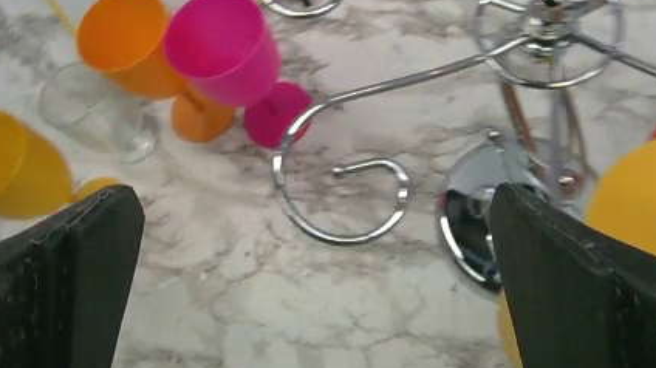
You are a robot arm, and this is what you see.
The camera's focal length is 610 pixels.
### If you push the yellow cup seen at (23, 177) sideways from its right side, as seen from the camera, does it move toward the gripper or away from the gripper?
Away from the gripper.

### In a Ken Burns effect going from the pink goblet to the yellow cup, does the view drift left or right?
Left.

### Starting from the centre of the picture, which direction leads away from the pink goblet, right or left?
Right.

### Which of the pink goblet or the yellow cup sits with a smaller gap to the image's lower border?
The yellow cup.

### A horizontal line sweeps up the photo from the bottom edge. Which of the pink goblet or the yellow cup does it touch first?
The yellow cup.

